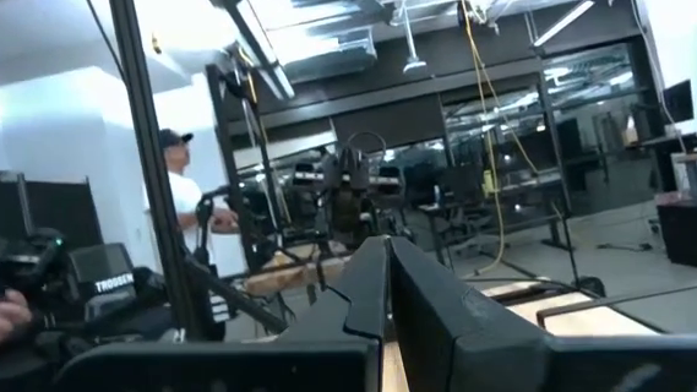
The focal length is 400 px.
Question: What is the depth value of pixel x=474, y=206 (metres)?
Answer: It's roughly 4.14 m from the lens.

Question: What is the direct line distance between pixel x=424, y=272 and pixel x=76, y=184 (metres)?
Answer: I get 4.33 m.

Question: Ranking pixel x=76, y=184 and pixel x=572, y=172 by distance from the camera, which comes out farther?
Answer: Pixel x=572, y=172 is further away.

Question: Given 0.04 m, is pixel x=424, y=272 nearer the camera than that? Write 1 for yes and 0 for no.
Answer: 0

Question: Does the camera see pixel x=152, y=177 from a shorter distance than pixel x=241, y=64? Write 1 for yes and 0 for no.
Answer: 1

